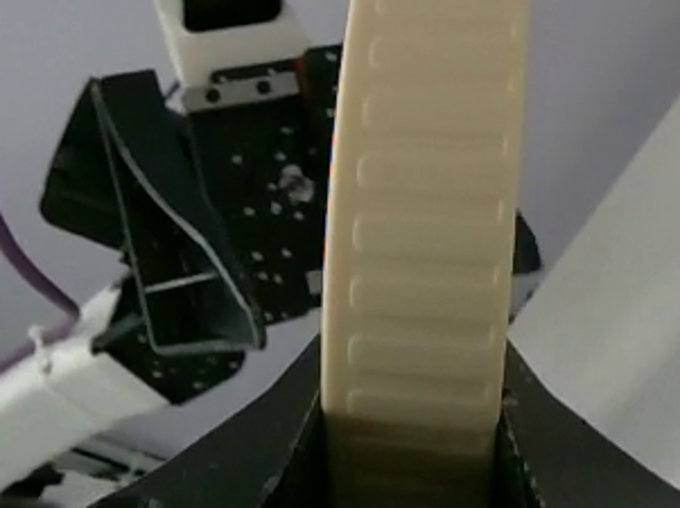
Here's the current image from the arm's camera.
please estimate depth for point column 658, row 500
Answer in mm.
75 millimeters

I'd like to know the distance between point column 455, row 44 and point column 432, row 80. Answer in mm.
5 millimeters

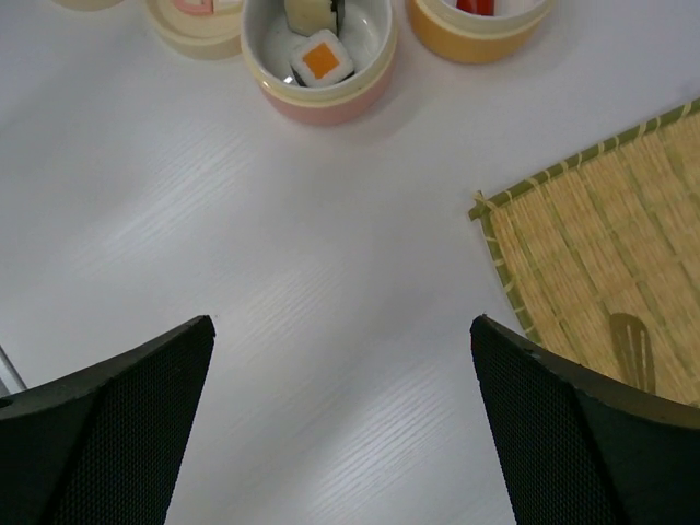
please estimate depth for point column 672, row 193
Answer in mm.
329 millimeters

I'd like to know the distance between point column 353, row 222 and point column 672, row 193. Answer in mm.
248 millimeters

